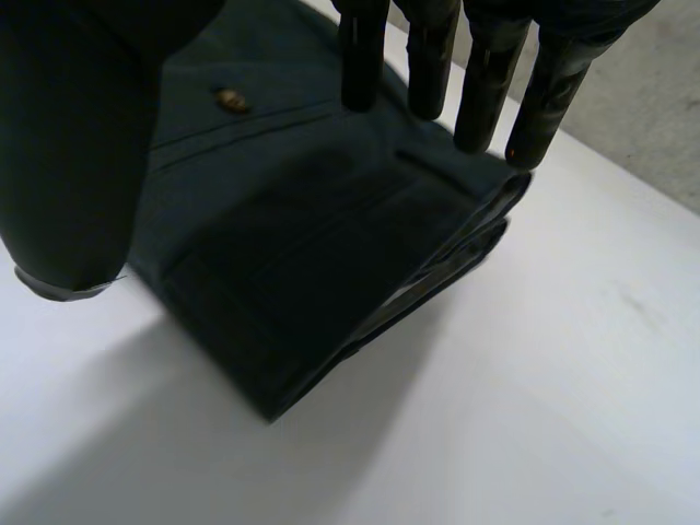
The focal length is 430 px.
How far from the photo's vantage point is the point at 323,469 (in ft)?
0.467

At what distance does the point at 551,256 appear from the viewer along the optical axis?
0.314 meters

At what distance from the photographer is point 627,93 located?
0.574 m

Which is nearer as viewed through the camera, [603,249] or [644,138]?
[603,249]

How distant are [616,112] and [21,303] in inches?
27.26

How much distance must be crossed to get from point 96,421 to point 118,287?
52 millimetres

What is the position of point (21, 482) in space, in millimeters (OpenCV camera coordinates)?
(-83, 58, 110)

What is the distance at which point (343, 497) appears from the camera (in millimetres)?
139

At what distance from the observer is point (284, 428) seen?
0.484ft

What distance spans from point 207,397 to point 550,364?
17.7 centimetres

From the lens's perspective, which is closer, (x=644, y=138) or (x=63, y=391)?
(x=63, y=391)

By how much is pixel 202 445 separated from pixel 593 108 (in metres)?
0.668

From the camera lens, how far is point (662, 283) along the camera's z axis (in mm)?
362

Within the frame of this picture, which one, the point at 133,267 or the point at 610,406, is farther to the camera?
the point at 610,406

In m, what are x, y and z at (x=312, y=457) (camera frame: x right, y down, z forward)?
(-0.011, 0.067, 0.144)

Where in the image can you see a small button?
(230,101)

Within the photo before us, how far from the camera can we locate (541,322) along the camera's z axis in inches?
9.94

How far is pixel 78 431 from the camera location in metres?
0.123
